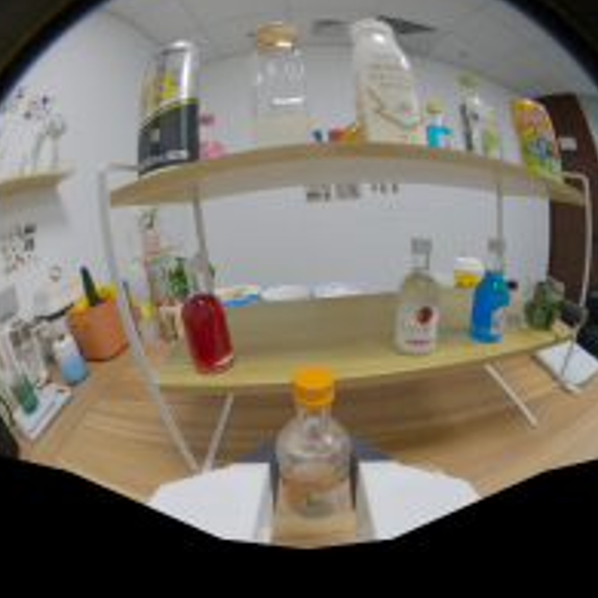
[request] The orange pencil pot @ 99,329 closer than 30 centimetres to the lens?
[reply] nope
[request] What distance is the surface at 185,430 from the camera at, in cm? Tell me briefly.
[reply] The camera sees the surface at 185,430 at a depth of 35.1 centimetres.
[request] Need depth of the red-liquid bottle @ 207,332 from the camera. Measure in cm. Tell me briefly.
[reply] The red-liquid bottle @ 207,332 has a depth from the camera of 21.0 centimetres.
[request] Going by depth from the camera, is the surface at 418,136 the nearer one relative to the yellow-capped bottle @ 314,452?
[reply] nope
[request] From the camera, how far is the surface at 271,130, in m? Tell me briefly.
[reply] The surface at 271,130 is at a depth of 0.167 metres.
